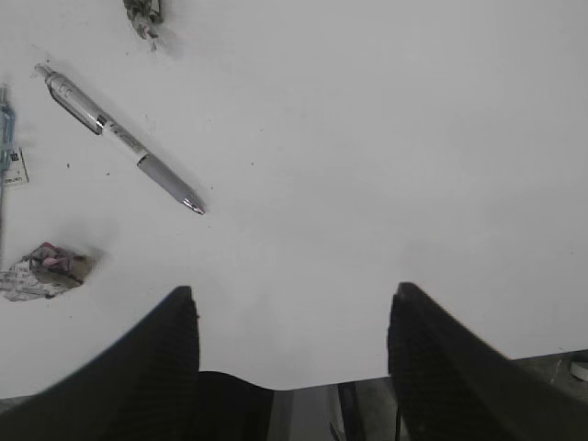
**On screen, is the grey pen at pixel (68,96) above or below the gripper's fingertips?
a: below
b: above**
b

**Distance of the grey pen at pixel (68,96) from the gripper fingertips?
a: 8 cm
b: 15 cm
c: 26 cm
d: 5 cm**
c

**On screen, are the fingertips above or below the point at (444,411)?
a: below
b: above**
b

